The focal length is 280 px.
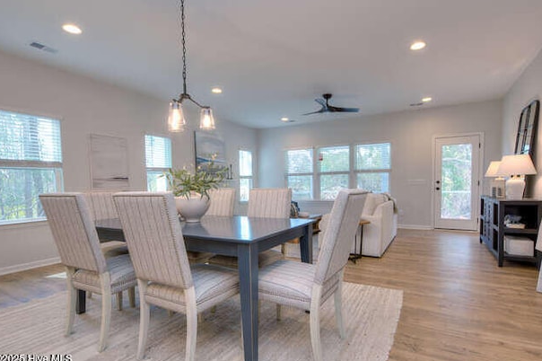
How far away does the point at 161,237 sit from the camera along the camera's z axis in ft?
4.72

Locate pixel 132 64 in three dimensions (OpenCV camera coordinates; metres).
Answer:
(-1.76, -1.48, 3.60)

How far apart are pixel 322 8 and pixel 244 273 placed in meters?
2.29

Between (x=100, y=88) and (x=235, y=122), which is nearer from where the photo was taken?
(x=100, y=88)

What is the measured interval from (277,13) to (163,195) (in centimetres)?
204

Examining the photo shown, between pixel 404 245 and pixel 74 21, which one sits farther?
pixel 404 245

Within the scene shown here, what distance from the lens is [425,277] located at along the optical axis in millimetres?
2950

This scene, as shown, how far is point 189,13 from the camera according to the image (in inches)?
100

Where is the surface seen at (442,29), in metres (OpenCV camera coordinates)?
(1.73, -1.52, 2.78)

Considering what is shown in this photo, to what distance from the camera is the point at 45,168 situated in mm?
3669

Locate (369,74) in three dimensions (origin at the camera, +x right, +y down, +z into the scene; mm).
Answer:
(1404, -1516, 3965)

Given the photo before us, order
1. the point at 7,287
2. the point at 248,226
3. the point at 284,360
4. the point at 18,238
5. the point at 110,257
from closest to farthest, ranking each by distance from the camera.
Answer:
the point at 284,360 < the point at 248,226 < the point at 110,257 < the point at 7,287 < the point at 18,238

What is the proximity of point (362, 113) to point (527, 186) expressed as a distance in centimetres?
339

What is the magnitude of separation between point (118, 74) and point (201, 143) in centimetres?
221

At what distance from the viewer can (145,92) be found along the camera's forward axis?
4.70 metres

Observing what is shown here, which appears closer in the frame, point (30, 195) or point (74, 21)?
point (74, 21)

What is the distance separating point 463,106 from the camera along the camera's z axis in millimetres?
5564

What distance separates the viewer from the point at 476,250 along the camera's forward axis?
4036mm

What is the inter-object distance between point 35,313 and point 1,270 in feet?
5.24

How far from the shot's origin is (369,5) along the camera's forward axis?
241 centimetres

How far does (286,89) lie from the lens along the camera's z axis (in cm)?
460

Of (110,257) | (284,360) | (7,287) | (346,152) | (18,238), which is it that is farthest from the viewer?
(346,152)

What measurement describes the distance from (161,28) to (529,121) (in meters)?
4.60
